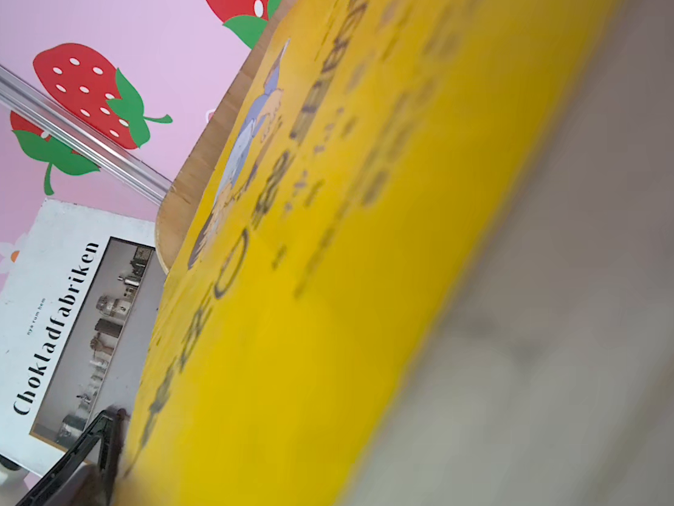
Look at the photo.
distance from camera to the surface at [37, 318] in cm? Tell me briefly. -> 27.3 cm, roughly.
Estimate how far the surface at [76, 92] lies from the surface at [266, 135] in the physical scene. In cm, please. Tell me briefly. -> 57.6 cm or so.
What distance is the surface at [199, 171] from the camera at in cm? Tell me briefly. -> Roughly 25.7 cm.
